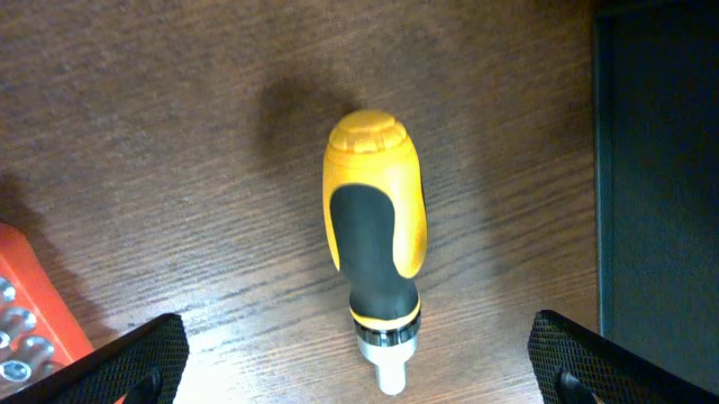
Operator: What's the actual width across the yellow-and-black screwdriver handle? [cm] Tell me briefly.
Robot: 2.8 centimeters or so.
Operator: What's the depth to the yellow-and-black screwdriver handle? [cm] Tell me briefly.
Robot: Looks like 9.5 centimeters.
